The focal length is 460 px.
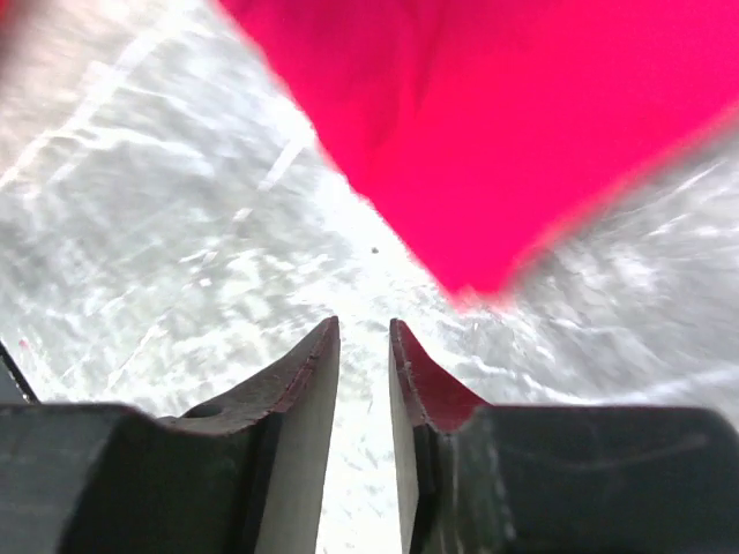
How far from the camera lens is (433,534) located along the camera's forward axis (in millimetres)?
62

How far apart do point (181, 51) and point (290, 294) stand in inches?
6.20

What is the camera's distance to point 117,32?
0.285m

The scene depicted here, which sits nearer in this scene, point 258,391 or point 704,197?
point 258,391

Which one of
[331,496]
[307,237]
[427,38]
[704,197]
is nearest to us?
[704,197]

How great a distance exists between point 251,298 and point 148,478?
24.6 cm

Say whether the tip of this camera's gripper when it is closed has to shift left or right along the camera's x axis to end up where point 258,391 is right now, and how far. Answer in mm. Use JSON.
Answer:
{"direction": "left", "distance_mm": 18}

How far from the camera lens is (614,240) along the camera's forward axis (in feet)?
0.615

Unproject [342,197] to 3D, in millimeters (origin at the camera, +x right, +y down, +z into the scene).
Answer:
(-19, -40, 238)

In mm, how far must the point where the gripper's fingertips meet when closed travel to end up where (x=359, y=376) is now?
113

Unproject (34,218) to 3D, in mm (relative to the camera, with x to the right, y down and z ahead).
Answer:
(-278, -45, 362)

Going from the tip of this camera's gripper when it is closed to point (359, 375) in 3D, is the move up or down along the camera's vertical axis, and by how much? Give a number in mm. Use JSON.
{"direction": "down", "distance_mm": 38}

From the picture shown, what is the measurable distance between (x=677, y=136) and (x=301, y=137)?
17.1 centimetres

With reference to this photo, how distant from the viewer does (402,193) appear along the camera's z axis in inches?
8.53

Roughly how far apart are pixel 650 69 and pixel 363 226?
139 millimetres

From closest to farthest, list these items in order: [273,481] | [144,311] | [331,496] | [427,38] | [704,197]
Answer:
1. [273,481]
2. [704,197]
3. [427,38]
4. [331,496]
5. [144,311]

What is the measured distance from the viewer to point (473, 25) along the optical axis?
0.186 metres

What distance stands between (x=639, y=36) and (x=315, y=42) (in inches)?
5.43

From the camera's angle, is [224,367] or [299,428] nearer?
[299,428]

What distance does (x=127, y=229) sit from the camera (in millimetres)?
316

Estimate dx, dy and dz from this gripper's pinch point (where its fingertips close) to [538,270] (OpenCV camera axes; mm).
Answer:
(77, -20, 54)

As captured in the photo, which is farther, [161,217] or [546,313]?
[161,217]

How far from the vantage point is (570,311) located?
20.0cm

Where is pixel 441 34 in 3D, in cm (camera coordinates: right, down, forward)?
(2.7, -10.2, 19.1)

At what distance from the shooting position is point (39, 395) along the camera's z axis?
1.353 ft

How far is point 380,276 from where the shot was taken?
0.237 metres

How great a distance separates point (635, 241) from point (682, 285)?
0.98 inches
